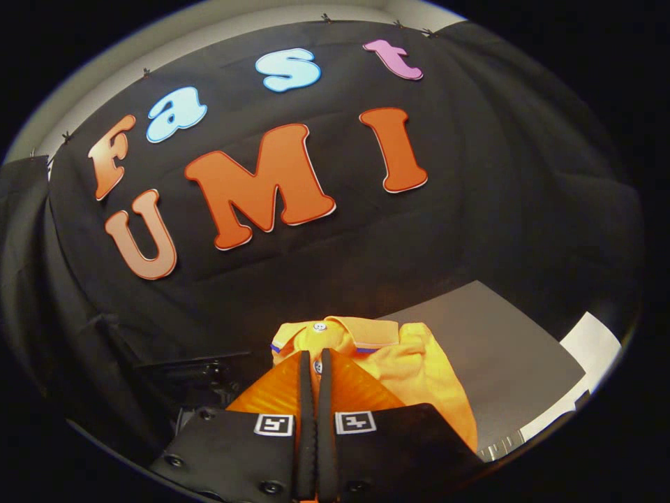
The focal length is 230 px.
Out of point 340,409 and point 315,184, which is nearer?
point 340,409

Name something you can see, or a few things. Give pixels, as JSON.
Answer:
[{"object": "small pale button", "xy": [319, 326]}, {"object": "flat grey panel", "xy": [490, 342]}]

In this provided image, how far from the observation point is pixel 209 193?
1.870 ft

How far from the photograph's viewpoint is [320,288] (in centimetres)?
72.1

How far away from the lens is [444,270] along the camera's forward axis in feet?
2.52

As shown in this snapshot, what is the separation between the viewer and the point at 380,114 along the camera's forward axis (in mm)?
566

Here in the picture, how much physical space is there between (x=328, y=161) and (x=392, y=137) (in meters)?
0.23

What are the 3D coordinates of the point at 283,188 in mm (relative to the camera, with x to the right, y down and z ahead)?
(-145, -204, 605)

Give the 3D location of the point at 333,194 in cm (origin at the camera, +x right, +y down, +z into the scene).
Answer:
(-0.3, -18.8, 63.2)

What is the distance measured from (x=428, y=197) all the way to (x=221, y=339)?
0.95m

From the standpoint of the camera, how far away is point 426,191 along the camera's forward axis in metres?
0.67

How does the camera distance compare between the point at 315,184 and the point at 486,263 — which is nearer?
the point at 315,184

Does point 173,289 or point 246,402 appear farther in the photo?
point 173,289

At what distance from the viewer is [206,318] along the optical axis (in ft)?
2.29

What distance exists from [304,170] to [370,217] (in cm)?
25.2

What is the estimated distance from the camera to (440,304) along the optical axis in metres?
0.31

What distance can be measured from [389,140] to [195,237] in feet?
2.27

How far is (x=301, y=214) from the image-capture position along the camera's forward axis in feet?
2.09
